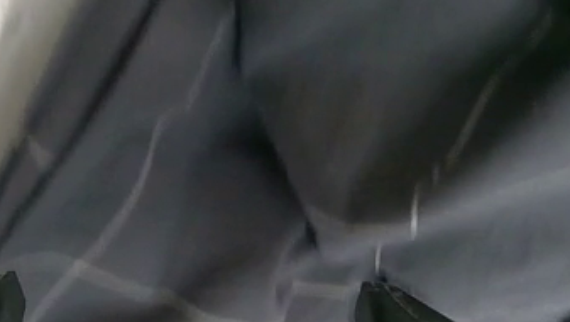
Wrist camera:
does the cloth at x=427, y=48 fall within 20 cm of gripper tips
Yep

